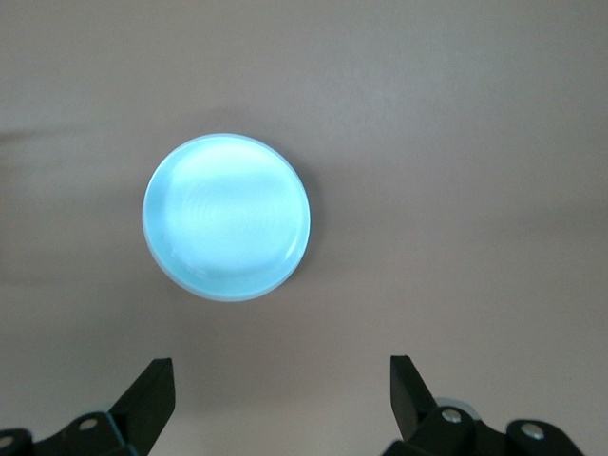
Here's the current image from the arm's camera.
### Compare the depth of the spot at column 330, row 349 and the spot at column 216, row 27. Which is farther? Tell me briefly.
Farther: the spot at column 330, row 349

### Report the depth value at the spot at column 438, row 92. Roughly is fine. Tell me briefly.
About 38 centimeters.

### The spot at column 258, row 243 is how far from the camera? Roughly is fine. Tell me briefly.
Looks like 42 centimeters.

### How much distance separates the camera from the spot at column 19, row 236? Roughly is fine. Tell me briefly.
Looks like 43 centimeters.

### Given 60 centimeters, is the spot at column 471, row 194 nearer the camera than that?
yes

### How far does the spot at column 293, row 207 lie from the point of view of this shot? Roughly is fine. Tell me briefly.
Maybe 41 centimeters.

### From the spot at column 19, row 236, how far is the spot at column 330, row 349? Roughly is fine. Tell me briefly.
Roughly 39 centimeters.

